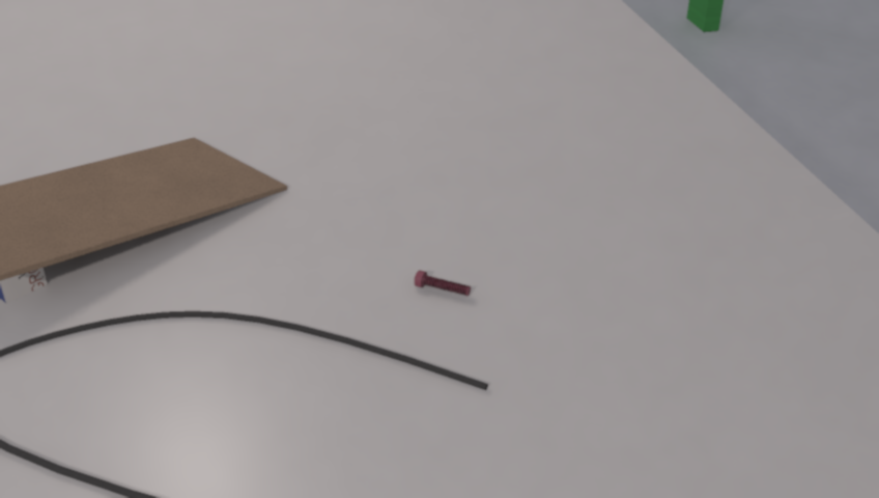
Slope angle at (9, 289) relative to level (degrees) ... 90
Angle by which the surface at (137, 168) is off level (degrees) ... 8
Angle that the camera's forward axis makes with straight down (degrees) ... 56
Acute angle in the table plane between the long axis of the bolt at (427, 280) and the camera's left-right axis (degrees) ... 23
